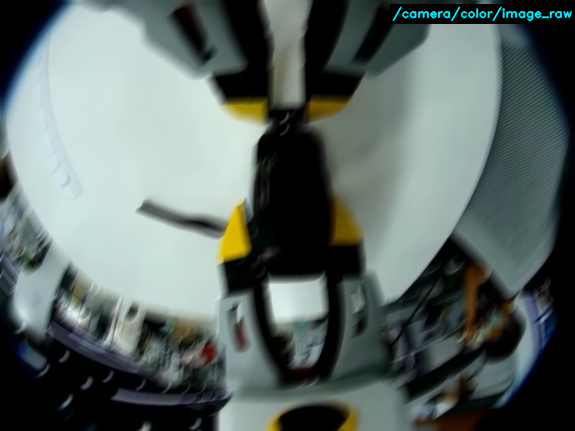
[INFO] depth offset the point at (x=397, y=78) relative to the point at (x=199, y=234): -104 millimetres
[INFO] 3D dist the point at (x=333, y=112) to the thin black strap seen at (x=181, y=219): 176 millimetres
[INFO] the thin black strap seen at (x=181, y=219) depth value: 182 millimetres
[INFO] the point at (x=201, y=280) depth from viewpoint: 281 millimetres
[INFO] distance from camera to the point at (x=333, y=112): 91 millimetres
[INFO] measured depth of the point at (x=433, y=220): 207 millimetres
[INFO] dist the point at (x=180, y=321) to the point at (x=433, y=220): 4411 millimetres
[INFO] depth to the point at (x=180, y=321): 3055 millimetres
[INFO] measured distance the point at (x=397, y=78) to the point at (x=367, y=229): 165 millimetres
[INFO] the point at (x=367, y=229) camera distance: 209 millimetres
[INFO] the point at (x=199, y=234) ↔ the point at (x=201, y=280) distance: 125 millimetres
